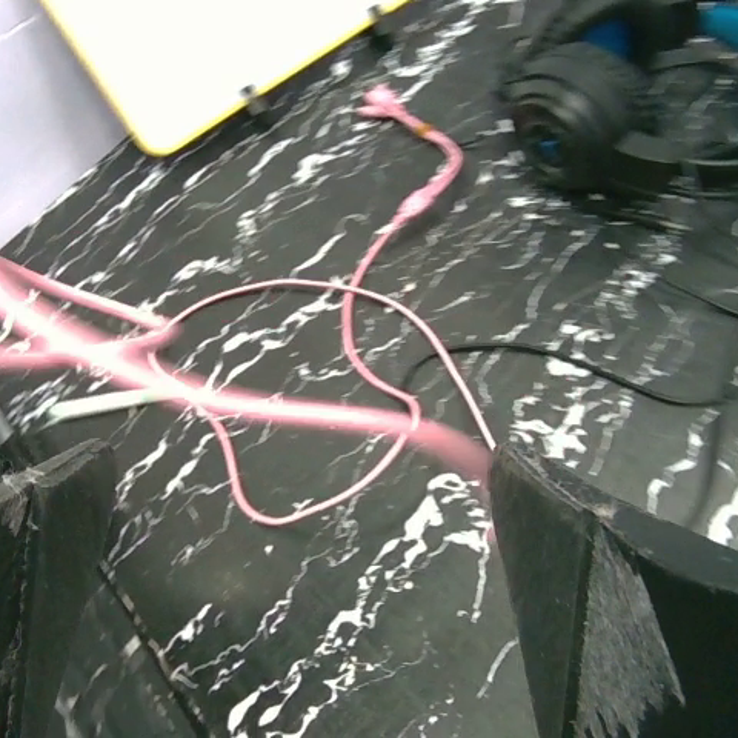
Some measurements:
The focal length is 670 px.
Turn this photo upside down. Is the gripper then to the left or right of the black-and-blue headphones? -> right
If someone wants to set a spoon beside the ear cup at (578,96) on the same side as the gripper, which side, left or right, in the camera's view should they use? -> left
